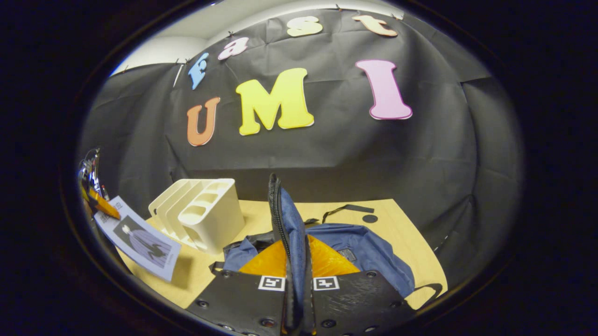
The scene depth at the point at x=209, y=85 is 0.633 m.
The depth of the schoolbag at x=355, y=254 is 0.295 m.
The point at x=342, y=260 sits 0.092 m from the camera.
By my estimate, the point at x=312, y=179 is 0.604 m from the camera.
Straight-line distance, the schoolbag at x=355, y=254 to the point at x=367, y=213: 0.259 m.
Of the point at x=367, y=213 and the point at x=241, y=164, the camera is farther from the point at x=241, y=164.
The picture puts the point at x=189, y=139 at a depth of 0.754 m.
